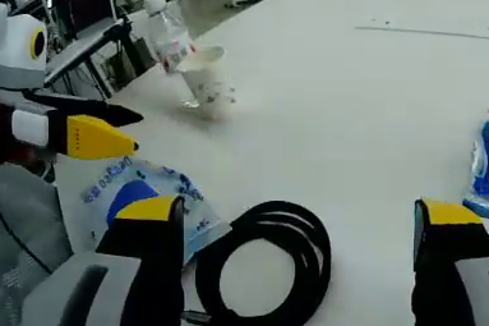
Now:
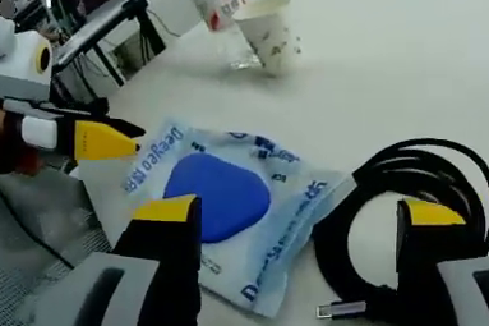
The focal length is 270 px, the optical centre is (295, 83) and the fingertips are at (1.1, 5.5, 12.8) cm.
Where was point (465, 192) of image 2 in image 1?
[323, 252]
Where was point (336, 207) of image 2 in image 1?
[211, 244]
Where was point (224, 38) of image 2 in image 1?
[175, 81]
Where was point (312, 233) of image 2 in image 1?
[191, 259]
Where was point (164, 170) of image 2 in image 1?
[114, 189]
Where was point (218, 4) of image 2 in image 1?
[169, 53]
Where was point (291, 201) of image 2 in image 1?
[188, 232]
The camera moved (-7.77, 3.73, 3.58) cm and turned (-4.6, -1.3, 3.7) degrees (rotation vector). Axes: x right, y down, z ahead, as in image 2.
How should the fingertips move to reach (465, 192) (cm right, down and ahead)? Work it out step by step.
Match in image 1: (323, 252)
Lens distortion: too large to triangulate
Depth ~ 13.4 cm
Right of the camera ~ 10.6 cm
Down from the camera ~ 6.8 cm
Offset = (right, down, depth) - fingertips = (10.6, 6.8, 13.4) - (1.1, 5.5, 12.8) = (9.5, 1.3, 0.6) cm
If I closed now, would that point be between the fingertips? no
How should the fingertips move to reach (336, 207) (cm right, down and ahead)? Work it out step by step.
Match in image 1: (211, 244)
Lens distortion: too large to triangulate
Depth ~ 16.0 cm
Right of the camera ~ 2.7 cm
Down from the camera ~ 8.1 cm
Offset = (right, down, depth) - fingertips = (2.7, 8.1, 16.0) - (1.1, 5.5, 12.8) = (1.6, 2.6, 3.2) cm
If I closed now, would that point be between the fingertips? no
